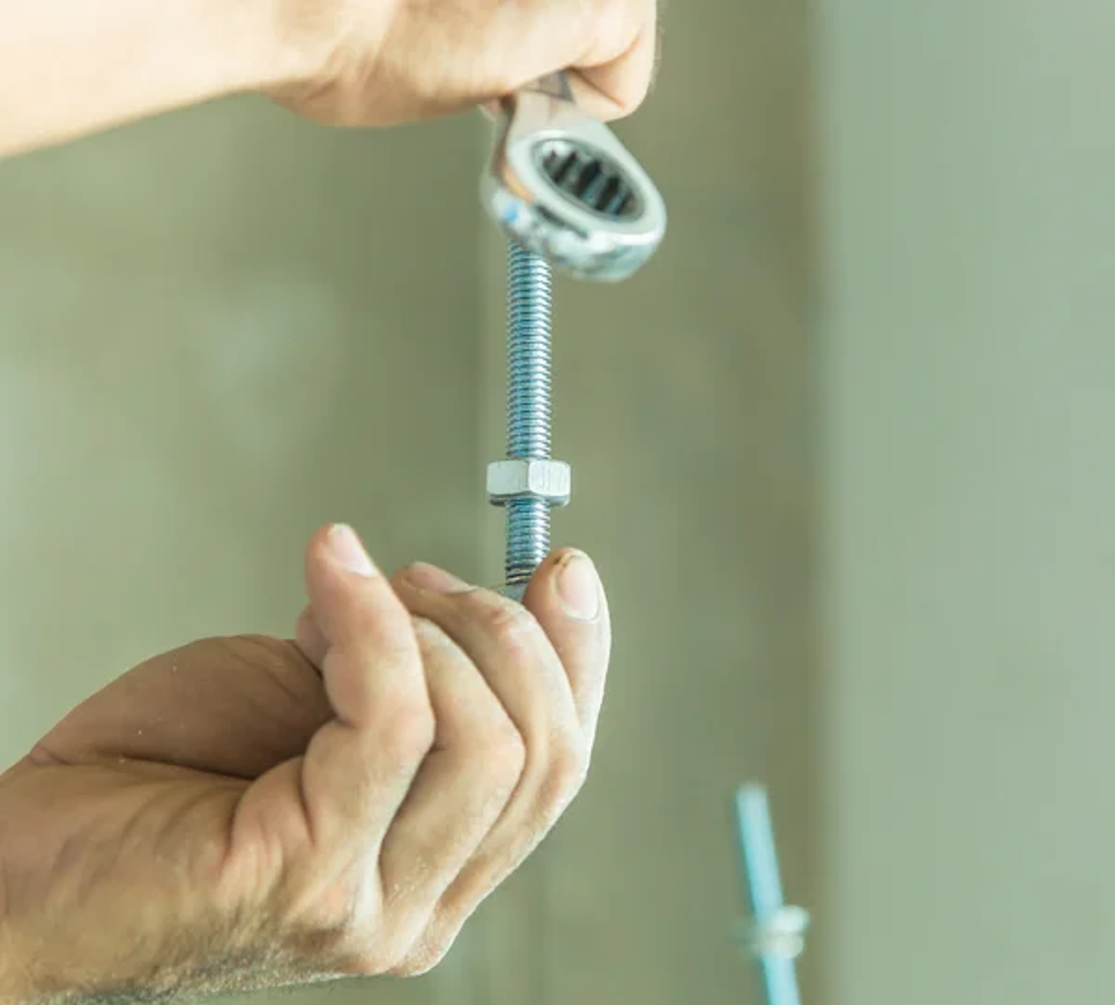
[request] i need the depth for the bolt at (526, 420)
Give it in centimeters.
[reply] ~47.2 cm
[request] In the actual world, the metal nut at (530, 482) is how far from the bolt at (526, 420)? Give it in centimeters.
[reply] ~1.4 cm
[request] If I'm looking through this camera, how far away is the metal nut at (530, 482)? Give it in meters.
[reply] ~0.468 m
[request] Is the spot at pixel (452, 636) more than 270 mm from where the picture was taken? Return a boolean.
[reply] True
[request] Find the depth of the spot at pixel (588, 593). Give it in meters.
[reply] ~0.468 m
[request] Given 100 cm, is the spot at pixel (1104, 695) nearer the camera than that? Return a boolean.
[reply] True
